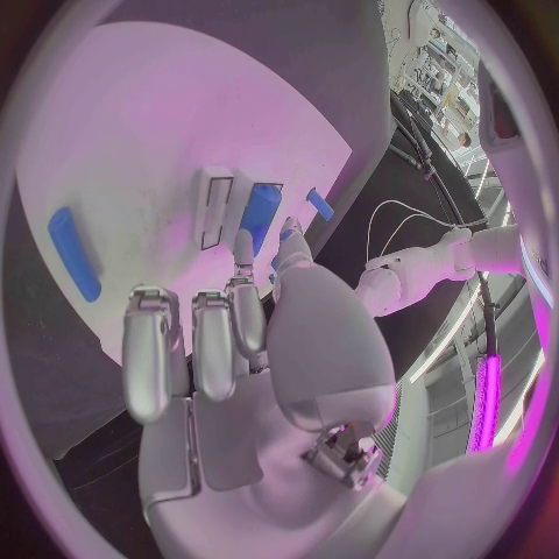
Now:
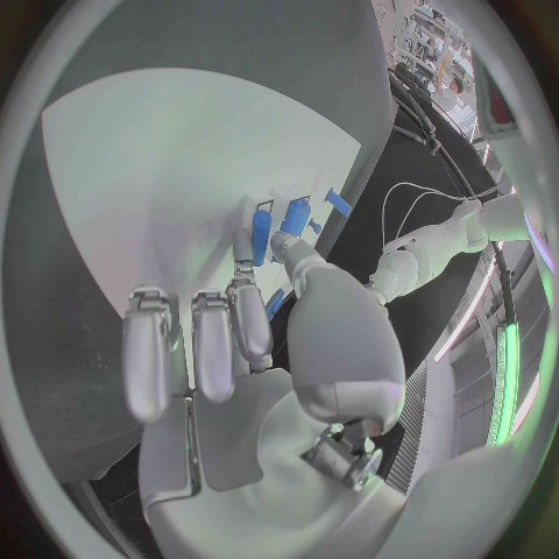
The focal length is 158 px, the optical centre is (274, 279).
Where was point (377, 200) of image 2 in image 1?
[365, 216]
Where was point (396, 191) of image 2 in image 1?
[385, 208]
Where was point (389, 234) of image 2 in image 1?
[373, 251]
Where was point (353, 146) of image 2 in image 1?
[344, 149]
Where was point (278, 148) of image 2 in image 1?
[248, 119]
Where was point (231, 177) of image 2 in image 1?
[182, 140]
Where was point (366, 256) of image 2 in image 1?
[348, 271]
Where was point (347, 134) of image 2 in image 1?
[338, 132]
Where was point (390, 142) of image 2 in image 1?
[384, 161]
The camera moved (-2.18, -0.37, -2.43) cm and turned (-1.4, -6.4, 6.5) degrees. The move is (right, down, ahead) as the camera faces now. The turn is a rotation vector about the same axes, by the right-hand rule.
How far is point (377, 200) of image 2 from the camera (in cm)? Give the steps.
Same point in image 1: (365, 216)
Lens distortion: too large to triangulate
Depth by eye ≈ 55.5 cm
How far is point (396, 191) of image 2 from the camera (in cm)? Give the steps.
Same point in image 1: (385, 208)
Lens distortion: too large to triangulate
Depth by eye ≈ 49.9 cm
